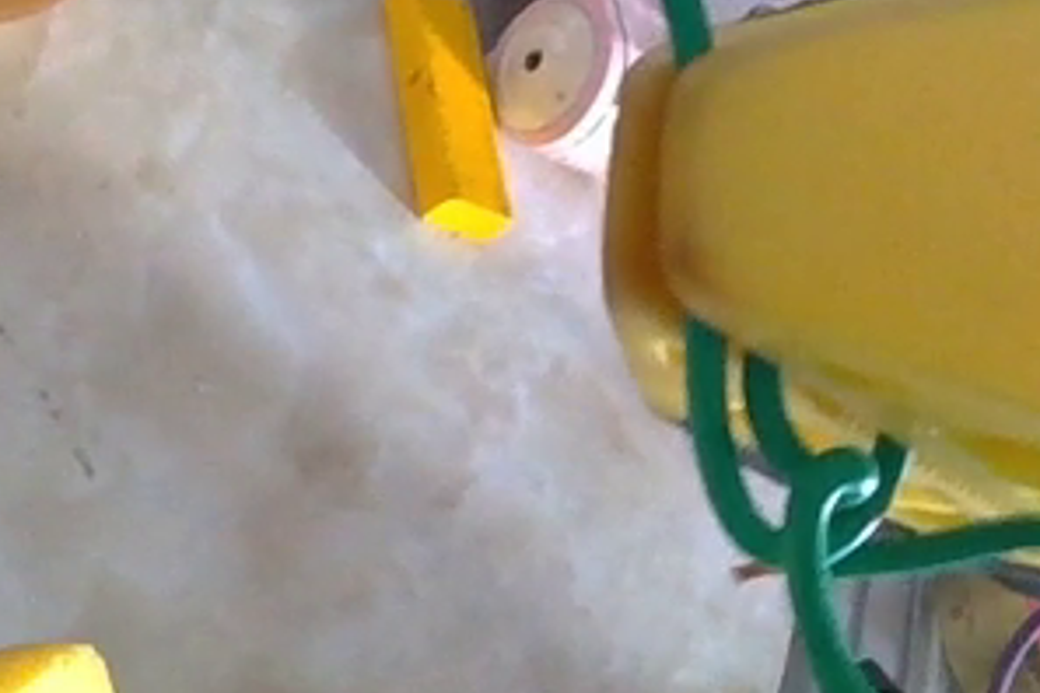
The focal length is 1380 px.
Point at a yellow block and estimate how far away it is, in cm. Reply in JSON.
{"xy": [442, 106], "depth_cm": 44.1}
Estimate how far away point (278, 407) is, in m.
0.34
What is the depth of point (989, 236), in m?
0.08
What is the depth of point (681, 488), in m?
0.47
